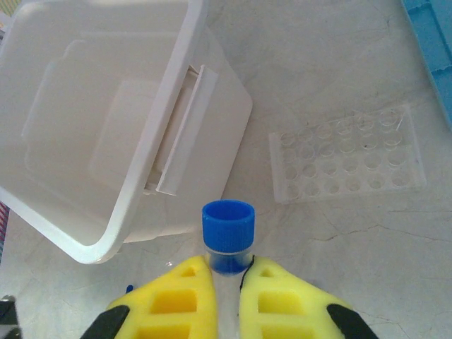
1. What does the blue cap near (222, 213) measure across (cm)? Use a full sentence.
The width across the blue cap near (222, 213) works out to 1.4 centimeters.
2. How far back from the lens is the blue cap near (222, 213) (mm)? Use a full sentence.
The estimated depth of the blue cap near (222, 213) from the camera is 82 millimeters.
